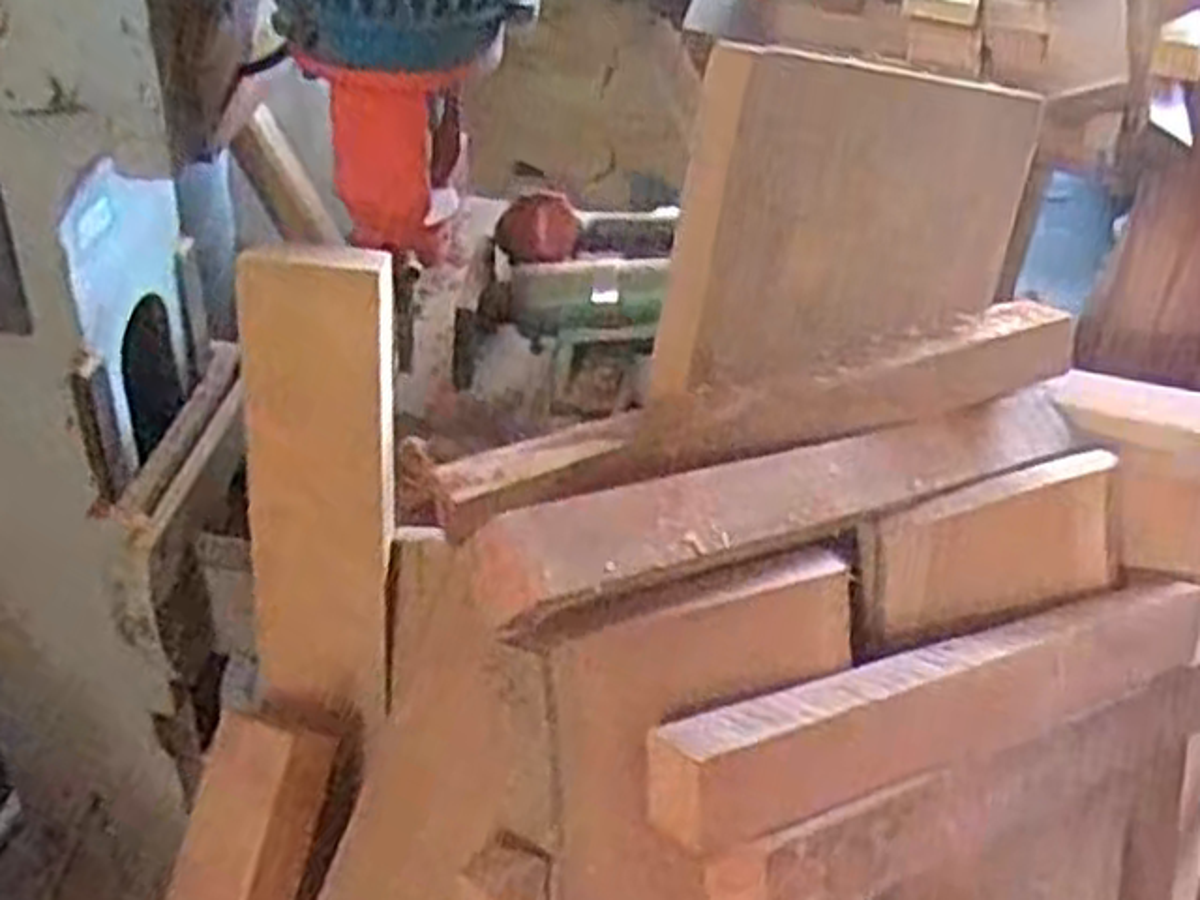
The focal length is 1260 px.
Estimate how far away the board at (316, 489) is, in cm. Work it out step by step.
Endpoints: (316, 248), (325, 707)
Real size ~ 28.4 cm
Size in the image = sqrt((325 - 316)**2 + (707 - 248)**2) = 459 px
Depth = focal length * real size / size in the image = 1260 * 28.4 / 459 = 78.0 cm
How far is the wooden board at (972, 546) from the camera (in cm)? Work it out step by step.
Endpoints: (859, 586), (1112, 513)
Real size ~ 16.5 cm
Size in the image = sqrt((1112 - 859)**2 + (586 - 513)**2) = 263 px
Depth = focal length * real size / size in the image = 1260 * 16.5 / 263 = 79.0 cm
